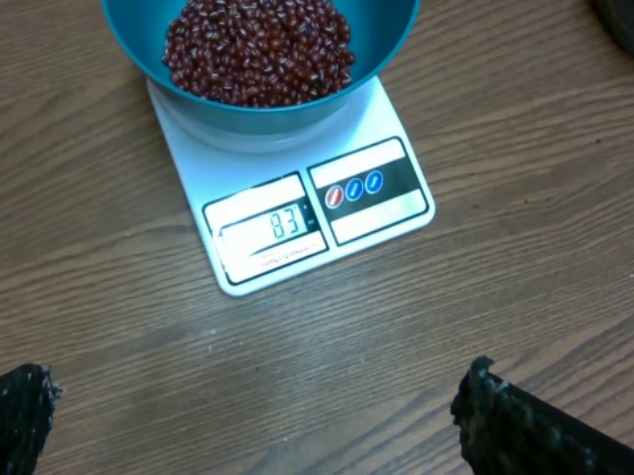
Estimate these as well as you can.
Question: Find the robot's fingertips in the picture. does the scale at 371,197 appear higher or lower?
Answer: In the picture, the scale at 371,197 appears higher than the robot's fingertips.

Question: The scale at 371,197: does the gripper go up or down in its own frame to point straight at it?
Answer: It's down.

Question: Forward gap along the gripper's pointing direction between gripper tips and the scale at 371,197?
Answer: 195 millimeters or so.

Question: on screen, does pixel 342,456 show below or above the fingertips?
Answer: In the photo, pixel 342,456 is below the fingertips.

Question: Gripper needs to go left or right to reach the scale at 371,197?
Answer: That's right.

